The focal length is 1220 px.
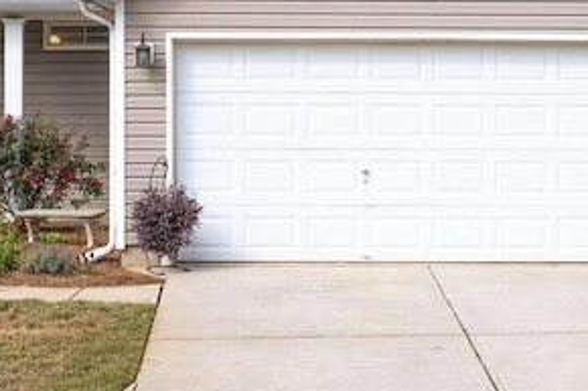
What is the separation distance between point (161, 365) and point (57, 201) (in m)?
4.97

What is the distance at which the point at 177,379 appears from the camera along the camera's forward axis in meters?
8.17

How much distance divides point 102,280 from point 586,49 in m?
5.26

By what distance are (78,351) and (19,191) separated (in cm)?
441

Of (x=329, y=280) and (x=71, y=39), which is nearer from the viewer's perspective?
(x=329, y=280)

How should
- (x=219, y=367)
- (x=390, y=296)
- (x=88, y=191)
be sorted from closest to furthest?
(x=219, y=367)
(x=390, y=296)
(x=88, y=191)

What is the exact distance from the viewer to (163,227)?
11488mm

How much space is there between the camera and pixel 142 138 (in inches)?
473

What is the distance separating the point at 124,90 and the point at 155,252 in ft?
5.38

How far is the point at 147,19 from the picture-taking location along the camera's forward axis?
11.9m

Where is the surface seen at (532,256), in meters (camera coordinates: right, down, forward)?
(2.36, 0.60, 12.24)

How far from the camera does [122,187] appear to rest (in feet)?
39.5

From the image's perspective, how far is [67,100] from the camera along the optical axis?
15.2 meters

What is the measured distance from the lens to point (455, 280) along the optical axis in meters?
11.4

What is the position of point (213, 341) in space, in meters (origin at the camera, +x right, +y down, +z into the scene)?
(-0.60, 1.08, 9.16)

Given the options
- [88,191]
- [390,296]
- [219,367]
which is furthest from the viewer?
[88,191]

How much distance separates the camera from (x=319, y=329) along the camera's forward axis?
9.55 metres

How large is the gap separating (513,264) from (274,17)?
3.41 meters

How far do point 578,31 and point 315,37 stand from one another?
260 centimetres

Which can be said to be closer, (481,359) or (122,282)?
(481,359)

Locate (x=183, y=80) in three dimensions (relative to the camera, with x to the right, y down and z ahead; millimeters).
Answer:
(-1105, -1154, 12107)

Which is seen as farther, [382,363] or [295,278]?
[295,278]

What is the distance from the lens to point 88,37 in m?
15.1
